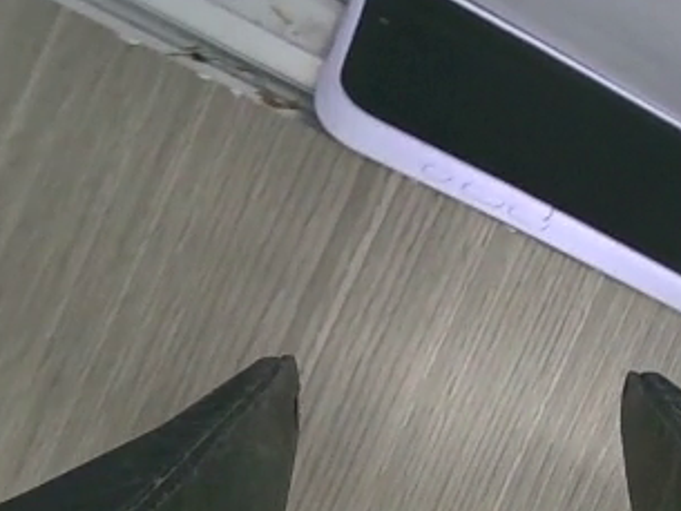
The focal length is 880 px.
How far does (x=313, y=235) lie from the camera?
0.238m

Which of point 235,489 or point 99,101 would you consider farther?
point 99,101

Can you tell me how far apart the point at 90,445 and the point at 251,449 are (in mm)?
129

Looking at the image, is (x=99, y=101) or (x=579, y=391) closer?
(x=99, y=101)

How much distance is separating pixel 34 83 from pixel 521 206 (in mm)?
127

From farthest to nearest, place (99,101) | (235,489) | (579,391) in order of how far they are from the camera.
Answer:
(579,391), (99,101), (235,489)

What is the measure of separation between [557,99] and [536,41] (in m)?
0.021

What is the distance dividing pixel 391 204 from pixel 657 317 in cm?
8.8

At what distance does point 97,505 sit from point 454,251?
0.544 ft

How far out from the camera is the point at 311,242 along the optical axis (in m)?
0.238

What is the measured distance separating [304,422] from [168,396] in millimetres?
37

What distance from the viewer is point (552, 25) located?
0.249m

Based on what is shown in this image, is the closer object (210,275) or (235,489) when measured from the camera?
(235,489)

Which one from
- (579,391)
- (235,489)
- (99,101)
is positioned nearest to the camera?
(235,489)

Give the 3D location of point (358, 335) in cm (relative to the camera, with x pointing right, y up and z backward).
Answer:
(0.5, -2.2, -24.2)

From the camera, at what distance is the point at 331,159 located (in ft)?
0.776

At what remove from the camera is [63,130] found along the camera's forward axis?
0.751 ft

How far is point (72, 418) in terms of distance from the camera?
236 mm

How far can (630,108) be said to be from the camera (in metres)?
0.270

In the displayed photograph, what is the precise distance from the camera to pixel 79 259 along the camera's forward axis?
0.232 metres

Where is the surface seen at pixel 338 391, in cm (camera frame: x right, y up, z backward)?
(0.0, -3.8, -24.3)

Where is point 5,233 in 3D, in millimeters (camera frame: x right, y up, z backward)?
(-81, 5, -230)

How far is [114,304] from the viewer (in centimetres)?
23.4
